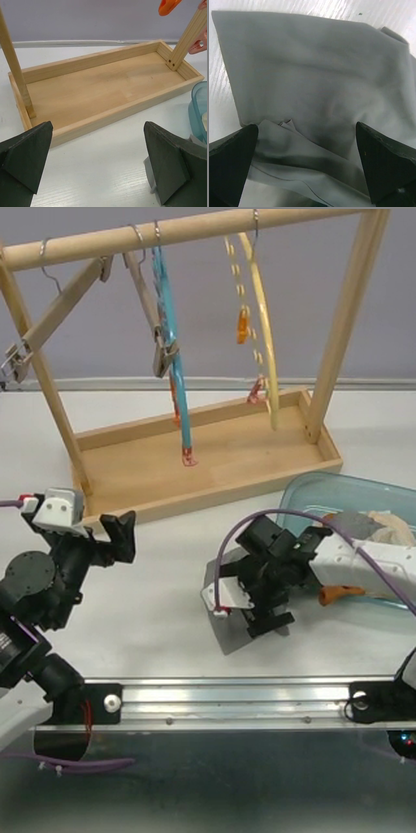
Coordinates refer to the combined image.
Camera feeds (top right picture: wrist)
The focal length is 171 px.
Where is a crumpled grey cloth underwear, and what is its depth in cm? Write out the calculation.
Location: (320, 77)
Opposite edges: (304, 195), (328, 19)
Size in pixels = √((328 - 304)² + (195 - 19)²) = 178 px
Actual size ≈ 14.6 cm
Depth = focal length × actual size / size in pixels = 171 × 14.6 / 178 = 14.0 cm
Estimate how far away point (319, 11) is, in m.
0.129
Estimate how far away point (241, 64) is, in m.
0.135
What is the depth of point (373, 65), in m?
0.142
